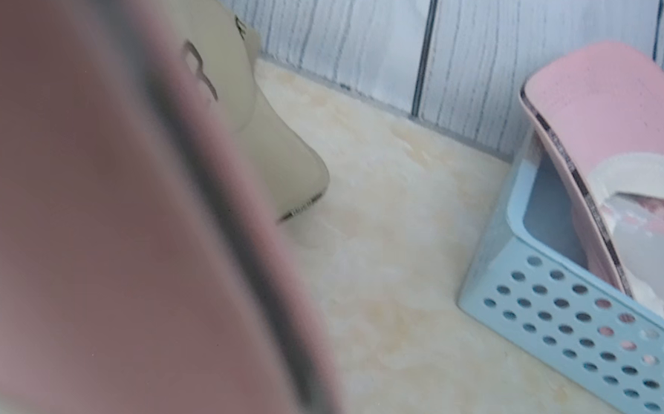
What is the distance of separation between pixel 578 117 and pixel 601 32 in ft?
0.34

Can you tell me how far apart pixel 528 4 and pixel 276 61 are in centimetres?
20.3

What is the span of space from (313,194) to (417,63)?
0.597 feet

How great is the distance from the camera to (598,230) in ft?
1.01

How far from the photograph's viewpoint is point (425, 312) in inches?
13.34

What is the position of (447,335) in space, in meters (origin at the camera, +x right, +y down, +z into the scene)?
(0.075, 0.082, 0.332)

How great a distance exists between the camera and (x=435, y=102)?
1.559 ft

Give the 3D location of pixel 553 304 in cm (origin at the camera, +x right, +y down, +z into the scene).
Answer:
(13.0, 5.7, 30.8)

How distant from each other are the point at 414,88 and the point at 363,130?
0.227ft

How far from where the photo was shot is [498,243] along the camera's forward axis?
0.32 metres

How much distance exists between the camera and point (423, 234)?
384 mm

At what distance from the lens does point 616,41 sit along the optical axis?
0.38 metres

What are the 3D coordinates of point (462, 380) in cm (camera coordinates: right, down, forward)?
(8.1, 10.4, 31.3)

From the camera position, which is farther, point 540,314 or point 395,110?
point 395,110

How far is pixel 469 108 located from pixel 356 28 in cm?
11.7

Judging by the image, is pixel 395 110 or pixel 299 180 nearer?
pixel 299 180

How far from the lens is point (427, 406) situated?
0.29 metres

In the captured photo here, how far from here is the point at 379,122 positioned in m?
0.45

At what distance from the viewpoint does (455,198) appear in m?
0.42

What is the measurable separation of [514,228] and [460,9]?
0.20 m

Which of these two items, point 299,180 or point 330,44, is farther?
point 330,44
